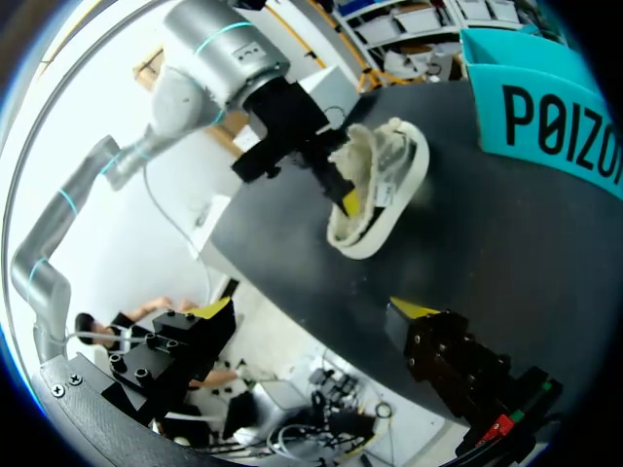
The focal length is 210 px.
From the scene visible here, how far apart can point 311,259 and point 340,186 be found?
6.33 inches

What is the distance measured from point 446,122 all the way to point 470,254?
0.930 feet

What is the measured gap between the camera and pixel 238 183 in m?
1.564

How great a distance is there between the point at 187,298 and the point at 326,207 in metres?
1.691

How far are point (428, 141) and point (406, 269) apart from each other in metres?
0.249

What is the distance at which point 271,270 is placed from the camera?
408 millimetres

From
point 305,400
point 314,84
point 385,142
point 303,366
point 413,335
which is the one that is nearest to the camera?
point 413,335

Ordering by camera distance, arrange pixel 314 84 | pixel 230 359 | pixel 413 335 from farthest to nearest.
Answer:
pixel 230 359, pixel 314 84, pixel 413 335

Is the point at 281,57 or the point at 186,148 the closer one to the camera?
the point at 281,57

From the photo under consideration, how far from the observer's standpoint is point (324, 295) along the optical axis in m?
0.302

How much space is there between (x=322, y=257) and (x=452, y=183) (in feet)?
0.797

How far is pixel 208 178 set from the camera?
141.5cm

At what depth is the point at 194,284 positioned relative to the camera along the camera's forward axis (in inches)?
60.36

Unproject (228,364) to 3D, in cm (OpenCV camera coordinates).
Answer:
(-71.0, 115.3, 139.4)

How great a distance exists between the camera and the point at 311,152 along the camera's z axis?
0.214 metres

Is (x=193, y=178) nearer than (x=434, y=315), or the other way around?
(x=434, y=315)

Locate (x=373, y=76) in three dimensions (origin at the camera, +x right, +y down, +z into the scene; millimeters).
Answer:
(695, -1719, 1754)

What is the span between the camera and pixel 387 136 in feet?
0.849

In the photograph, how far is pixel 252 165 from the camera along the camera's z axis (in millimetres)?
195

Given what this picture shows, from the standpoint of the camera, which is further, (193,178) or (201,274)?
(201,274)

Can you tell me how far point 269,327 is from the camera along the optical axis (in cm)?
135.3

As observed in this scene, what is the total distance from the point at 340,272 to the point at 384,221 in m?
0.102

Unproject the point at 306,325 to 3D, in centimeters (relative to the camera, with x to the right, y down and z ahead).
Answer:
(-0.8, 14.6, 29.3)
